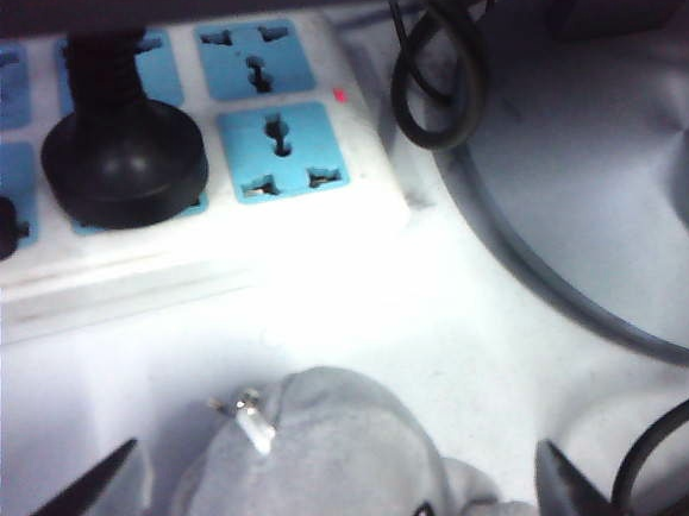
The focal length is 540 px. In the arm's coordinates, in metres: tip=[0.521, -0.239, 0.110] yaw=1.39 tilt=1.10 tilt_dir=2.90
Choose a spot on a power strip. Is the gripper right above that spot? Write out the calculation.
Power strip: pixel (260, 76)
Where the gripper would land: (337, 449)
Error right in the image ≈ -0.034 m
Error up in the image ≈ 0.123 m
Image right, in the arm's axes = (cos(yaw), sin(yaw)) = (cos(1.39), sin(1.39)) = (0.180, 0.984)
Image up, in the arm's axes = (-sin(yaw), cos(yaw)) = (-0.984, 0.180)
Move = error right * image right + error up * image up = -0.034 * (0.180, 0.984) + 0.123 * (-0.984, 0.180) = (-0.127, -0.011) m
Target = tip + move = (0.521, -0.239) + (-0.127, -0.011) = (0.394, -0.250) m
Length of the move = sqrt((-0.127)^2 + (-0.011)^2) = 0.127 m
Lined up (within 0.02 m)? 0.127 >= 0.02, so no
